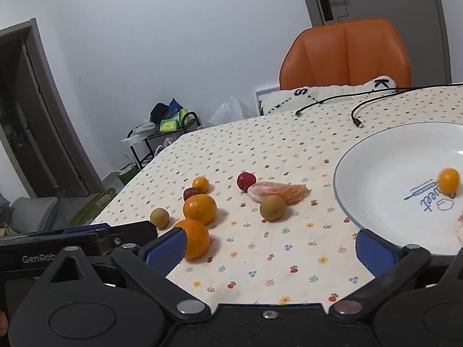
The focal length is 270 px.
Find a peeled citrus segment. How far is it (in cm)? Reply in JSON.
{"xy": [291, 193], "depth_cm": 29.4}
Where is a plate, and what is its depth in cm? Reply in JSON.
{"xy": [385, 185], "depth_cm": 26.8}
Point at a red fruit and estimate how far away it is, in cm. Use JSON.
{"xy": [245, 179], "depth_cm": 34.1}
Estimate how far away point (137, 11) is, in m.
1.654
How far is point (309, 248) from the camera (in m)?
0.235
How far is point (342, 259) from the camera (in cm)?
21.2
